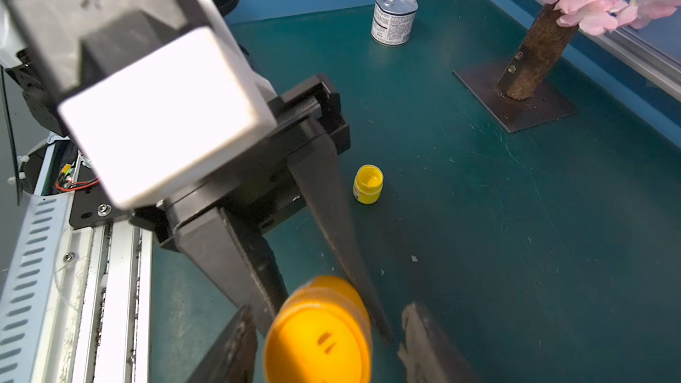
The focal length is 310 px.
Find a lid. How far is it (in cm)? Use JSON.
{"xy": [315, 354], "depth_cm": 8.9}
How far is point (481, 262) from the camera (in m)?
0.338
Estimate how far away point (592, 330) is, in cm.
30.3
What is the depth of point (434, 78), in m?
0.539
